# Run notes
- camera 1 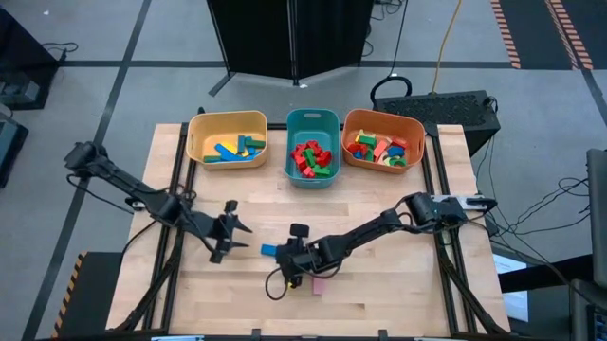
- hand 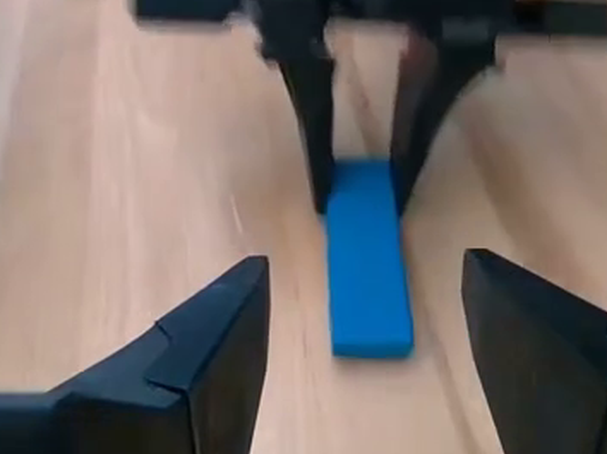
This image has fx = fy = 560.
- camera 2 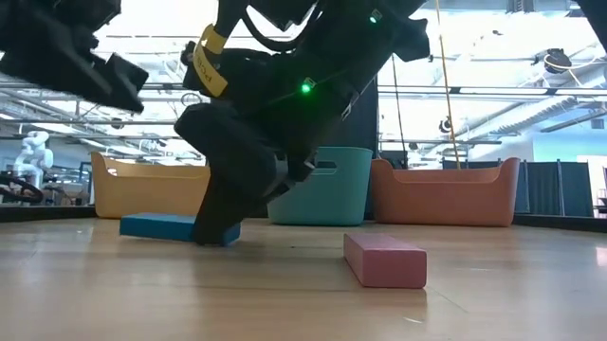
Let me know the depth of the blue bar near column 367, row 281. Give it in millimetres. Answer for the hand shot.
223 mm
